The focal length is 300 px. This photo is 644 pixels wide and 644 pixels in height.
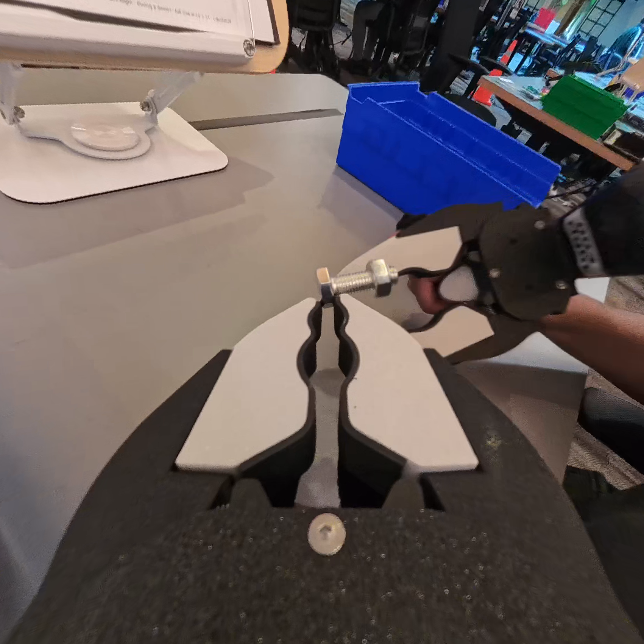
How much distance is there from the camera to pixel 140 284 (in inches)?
10.20

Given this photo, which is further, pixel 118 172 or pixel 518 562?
pixel 118 172

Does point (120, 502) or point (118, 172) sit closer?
point (120, 502)

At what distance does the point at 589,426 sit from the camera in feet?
1.138

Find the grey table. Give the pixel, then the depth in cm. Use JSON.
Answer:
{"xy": [125, 273], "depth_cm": 26.2}

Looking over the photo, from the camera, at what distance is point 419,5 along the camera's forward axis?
239.3 centimetres

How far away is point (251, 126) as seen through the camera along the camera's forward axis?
0.480 metres

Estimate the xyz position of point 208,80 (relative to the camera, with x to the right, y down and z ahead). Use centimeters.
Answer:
(-19.4, -41.9, 53.7)

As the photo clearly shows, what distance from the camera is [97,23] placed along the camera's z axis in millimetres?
208

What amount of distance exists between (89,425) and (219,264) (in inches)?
6.45

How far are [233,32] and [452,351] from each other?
13.39 inches

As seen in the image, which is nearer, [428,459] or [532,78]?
[428,459]

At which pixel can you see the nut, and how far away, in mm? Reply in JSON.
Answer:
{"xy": [381, 276], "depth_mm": 135}

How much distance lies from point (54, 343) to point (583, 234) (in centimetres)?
33.4

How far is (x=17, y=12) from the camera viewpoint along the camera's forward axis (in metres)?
0.184

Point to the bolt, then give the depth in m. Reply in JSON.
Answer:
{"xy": [351, 284], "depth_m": 0.135}

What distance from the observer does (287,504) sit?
192 mm

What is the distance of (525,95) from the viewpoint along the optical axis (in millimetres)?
1382

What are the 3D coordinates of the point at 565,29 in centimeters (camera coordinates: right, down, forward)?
(385.7, -459.5, 467.4)

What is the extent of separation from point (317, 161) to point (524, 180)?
337 millimetres
